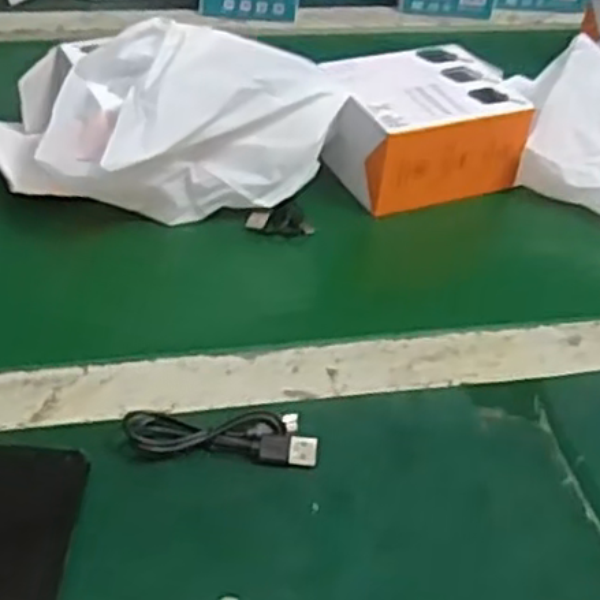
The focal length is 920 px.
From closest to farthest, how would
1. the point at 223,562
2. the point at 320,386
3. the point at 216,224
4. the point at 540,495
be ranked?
the point at 223,562
the point at 540,495
the point at 320,386
the point at 216,224

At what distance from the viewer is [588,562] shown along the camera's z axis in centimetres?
39.7

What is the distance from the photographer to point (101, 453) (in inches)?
16.04

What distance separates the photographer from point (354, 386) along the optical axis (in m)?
0.467

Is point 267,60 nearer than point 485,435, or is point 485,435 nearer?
point 485,435

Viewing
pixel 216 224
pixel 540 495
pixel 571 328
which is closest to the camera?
pixel 540 495

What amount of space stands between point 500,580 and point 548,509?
48 mm

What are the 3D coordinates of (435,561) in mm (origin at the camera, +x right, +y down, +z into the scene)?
(57, 110, 391)

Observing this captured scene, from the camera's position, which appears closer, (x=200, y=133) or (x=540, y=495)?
(x=540, y=495)

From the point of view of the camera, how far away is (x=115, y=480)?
39.9 centimetres

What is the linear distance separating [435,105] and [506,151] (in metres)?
0.063

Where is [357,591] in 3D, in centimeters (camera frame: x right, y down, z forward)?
(2.3, 11.8, 37.6)

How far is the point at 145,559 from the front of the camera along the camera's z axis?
370 mm

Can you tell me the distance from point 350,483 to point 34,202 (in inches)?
10.65

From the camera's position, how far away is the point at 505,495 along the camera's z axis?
0.420m

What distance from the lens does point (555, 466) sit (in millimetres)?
439

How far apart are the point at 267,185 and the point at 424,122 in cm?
10.6

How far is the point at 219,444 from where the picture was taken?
42.1 cm

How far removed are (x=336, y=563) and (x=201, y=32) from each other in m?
0.321

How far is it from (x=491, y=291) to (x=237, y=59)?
0.246 m

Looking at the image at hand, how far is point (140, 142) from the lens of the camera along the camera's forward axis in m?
0.504

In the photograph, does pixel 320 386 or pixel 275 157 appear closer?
pixel 320 386

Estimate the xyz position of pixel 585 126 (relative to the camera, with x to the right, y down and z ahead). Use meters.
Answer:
(0.187, -0.114, 0.612)
